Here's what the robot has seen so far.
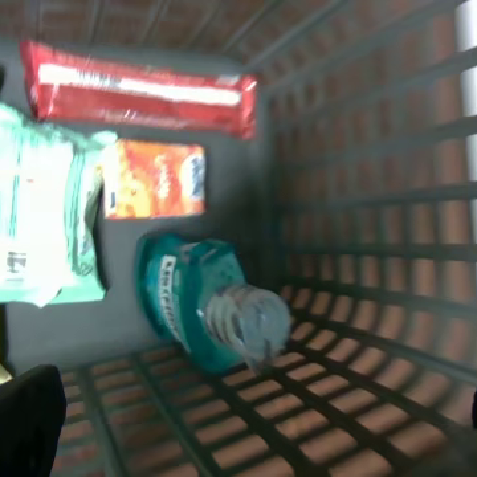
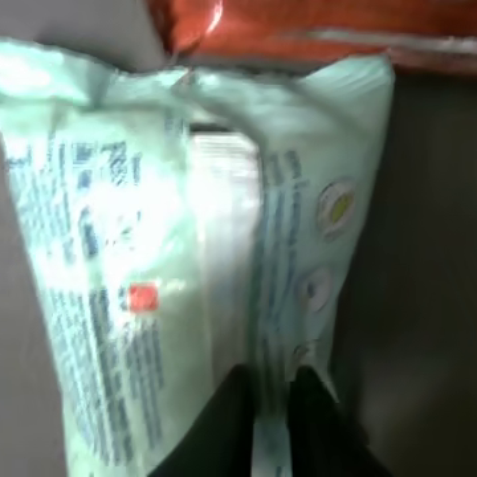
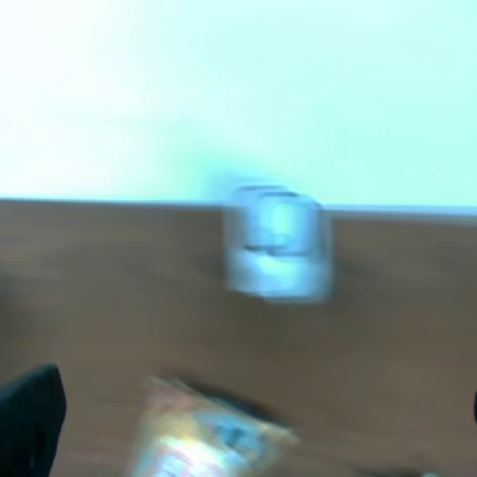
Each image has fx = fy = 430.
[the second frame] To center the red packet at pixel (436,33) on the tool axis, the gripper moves 3.8 centimetres to the right and 7.2 centimetres up.
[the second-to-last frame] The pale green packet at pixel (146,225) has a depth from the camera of 7.4 centimetres.
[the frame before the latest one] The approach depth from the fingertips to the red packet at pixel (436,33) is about 3.2 centimetres.
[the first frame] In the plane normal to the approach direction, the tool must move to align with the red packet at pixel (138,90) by 9.7 centimetres to the left and 3.1 centimetres up.
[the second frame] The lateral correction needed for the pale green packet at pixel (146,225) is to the left.
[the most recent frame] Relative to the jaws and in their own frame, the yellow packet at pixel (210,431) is 5.8 centimetres to the left, 29.5 centimetres down and 23.5 centimetres forward.
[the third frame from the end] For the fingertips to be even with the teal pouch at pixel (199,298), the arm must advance 12.4 centimetres.
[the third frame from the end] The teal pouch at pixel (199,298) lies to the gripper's left.
